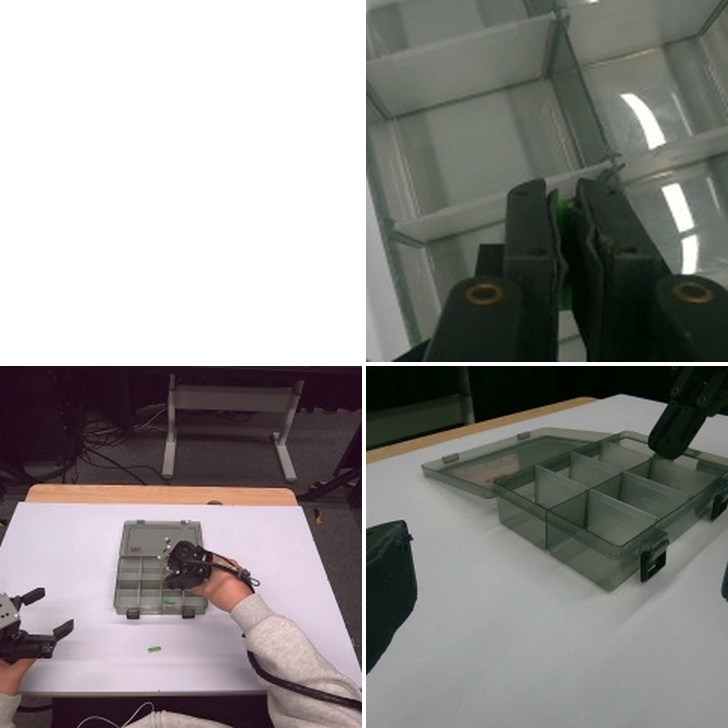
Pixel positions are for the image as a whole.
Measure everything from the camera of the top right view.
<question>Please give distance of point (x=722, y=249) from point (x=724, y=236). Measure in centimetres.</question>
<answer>The distance is about 0.5 centimetres.</answer>
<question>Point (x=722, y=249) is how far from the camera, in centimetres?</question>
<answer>17.2 centimetres, roughly.</answer>
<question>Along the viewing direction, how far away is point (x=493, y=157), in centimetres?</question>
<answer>I'd say 17.1 centimetres.</answer>
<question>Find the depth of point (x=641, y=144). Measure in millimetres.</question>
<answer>Its depth is about 177 millimetres.</answer>
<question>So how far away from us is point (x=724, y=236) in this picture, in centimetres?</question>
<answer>The camera is 17.3 centimetres from point (x=724, y=236).</answer>
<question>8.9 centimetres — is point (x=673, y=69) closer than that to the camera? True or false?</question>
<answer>false</answer>
